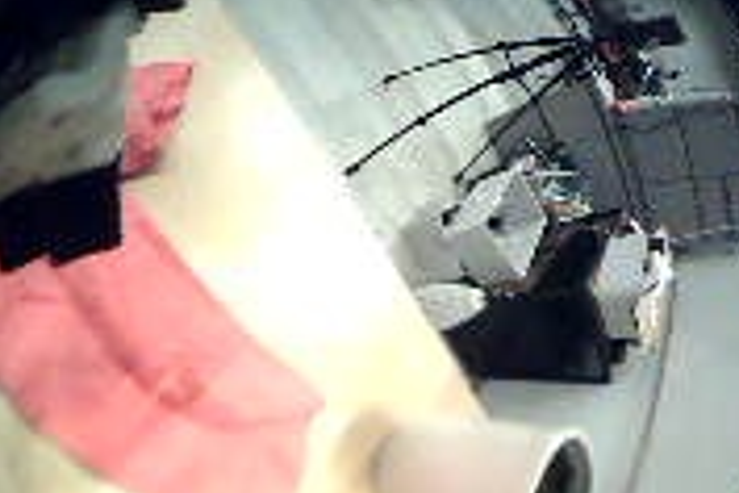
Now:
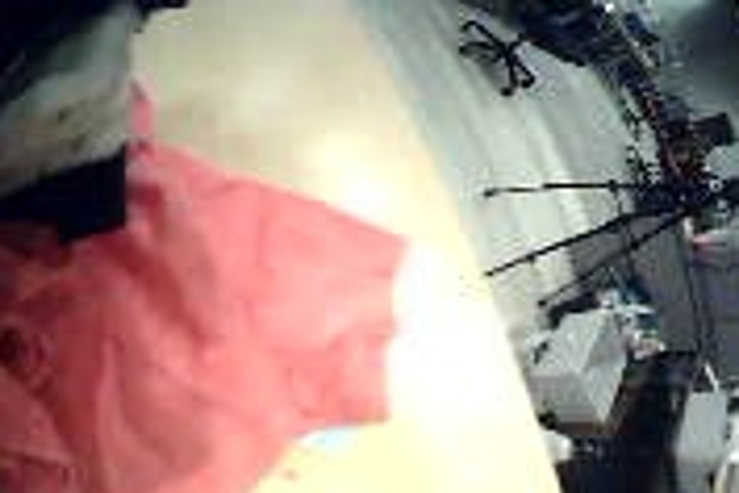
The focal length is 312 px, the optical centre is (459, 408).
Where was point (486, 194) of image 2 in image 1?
[386, 81]
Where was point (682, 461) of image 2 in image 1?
[602, 301]
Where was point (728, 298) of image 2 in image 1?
[655, 159]
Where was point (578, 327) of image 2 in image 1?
[486, 189]
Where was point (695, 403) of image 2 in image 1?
[615, 245]
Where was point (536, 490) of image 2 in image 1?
[341, 237]
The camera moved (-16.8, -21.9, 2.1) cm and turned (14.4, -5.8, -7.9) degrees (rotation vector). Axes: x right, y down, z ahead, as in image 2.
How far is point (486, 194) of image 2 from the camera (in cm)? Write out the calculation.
Same point in image 1: (386, 81)
Lens distortion: too large to triangulate
Depth by eye ≈ 135.9 cm
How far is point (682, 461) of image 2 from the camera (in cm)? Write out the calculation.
Same point in image 1: (602, 301)
Lens distortion: too large to triangulate
Depth by eye ≈ 89.2 cm
